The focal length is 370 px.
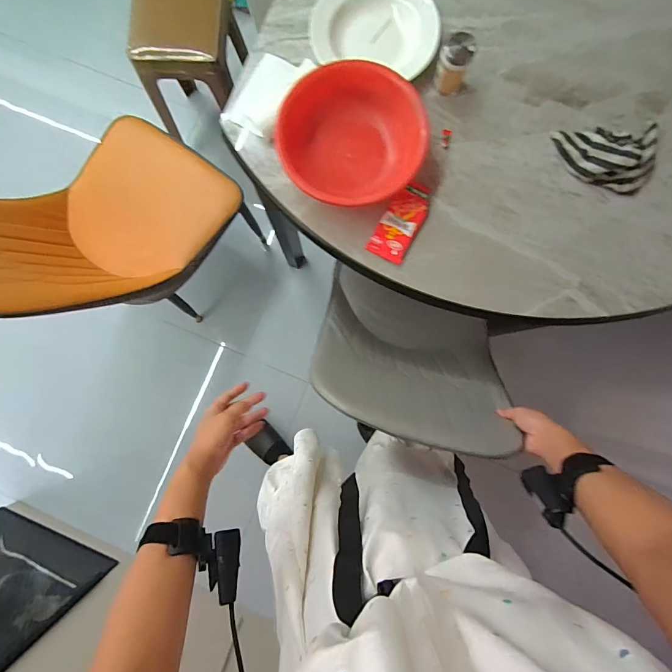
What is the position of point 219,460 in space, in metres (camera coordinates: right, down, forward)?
(-0.148, 0.157, 0.466)

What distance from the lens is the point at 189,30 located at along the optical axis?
918 mm

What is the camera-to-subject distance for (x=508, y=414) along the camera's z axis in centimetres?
62.6

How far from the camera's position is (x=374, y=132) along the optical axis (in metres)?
0.597

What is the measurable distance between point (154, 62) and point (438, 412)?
1111mm

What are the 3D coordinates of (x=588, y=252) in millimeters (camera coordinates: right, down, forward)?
(412, -137, 615)

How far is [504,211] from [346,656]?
62.3cm

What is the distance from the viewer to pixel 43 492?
1534 millimetres

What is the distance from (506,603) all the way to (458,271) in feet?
1.554

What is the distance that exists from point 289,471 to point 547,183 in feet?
2.346

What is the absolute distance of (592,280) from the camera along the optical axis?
0.611 m

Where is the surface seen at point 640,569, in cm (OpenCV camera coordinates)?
(26.5, 20.3, 33.2)

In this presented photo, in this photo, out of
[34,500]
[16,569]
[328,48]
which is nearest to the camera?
[328,48]

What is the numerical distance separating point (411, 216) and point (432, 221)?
0.036 metres

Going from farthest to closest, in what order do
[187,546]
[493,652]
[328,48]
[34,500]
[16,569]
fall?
1. [34,500]
2. [16,569]
3. [328,48]
4. [187,546]
5. [493,652]

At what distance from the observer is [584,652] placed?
210mm

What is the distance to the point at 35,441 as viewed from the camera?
63.34 inches

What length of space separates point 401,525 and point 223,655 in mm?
940

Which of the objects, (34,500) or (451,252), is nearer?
(451,252)

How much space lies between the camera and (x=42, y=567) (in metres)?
1.163

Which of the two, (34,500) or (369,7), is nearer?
(369,7)

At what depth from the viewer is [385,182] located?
588mm
